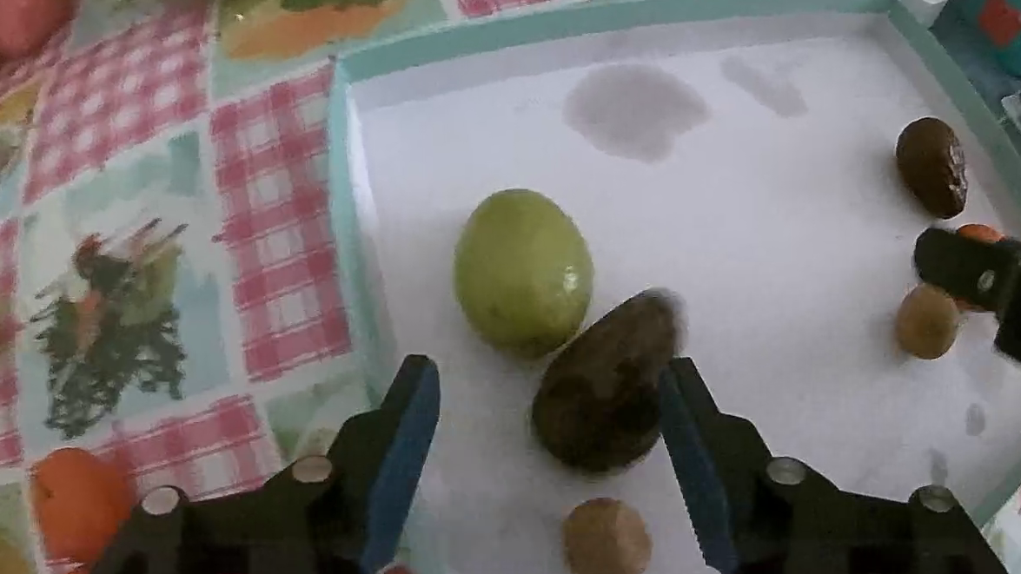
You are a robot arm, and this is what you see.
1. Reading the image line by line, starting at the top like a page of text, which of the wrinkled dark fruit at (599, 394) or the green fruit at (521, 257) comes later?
The wrinkled dark fruit.
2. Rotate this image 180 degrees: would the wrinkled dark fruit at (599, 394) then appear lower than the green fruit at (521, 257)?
No.
